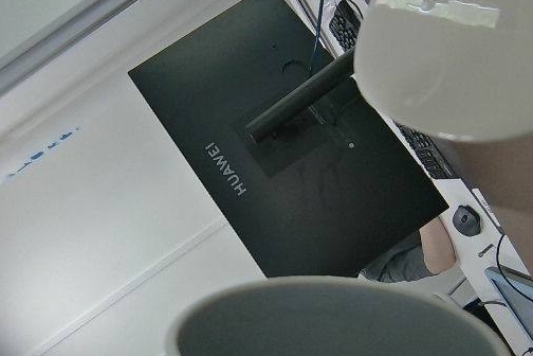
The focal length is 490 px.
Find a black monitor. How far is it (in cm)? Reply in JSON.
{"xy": [289, 156], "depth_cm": 82.4}
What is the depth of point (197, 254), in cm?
259.0
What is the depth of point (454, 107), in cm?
11.7
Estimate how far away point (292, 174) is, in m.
0.817
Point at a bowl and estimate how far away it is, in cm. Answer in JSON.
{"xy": [467, 59], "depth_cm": 11.9}
